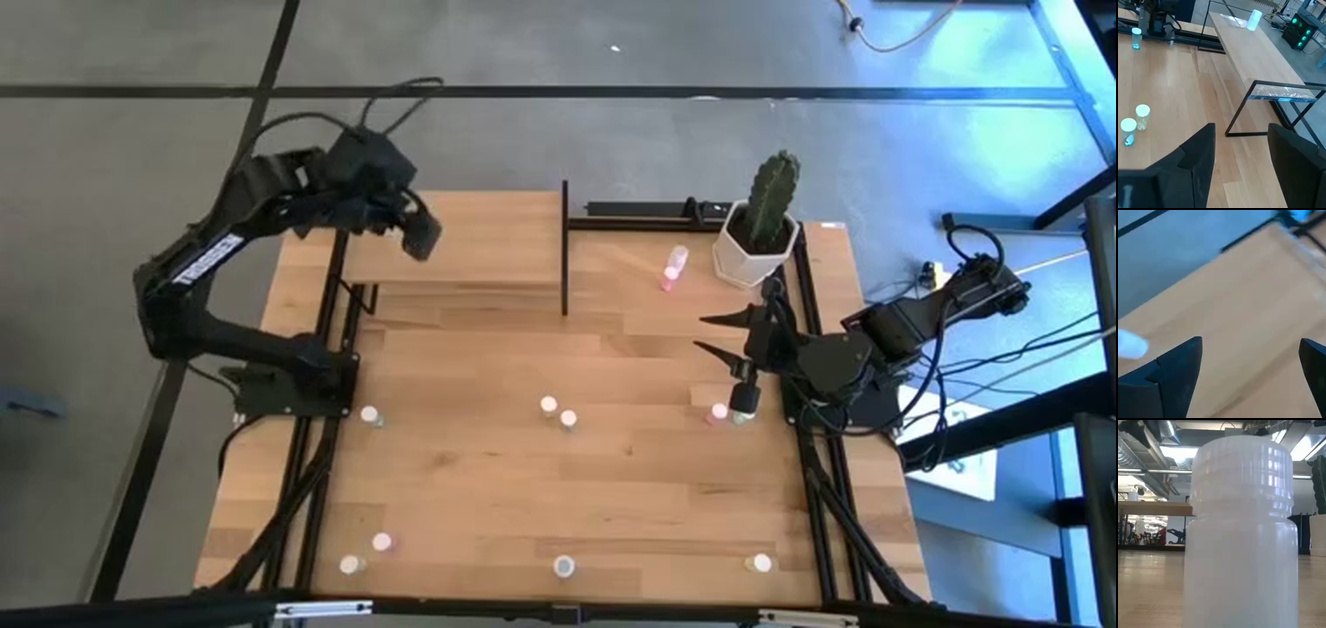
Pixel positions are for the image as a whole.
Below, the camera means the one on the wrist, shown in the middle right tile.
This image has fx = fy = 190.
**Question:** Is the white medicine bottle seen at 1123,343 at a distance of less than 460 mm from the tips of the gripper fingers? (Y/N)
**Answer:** Y

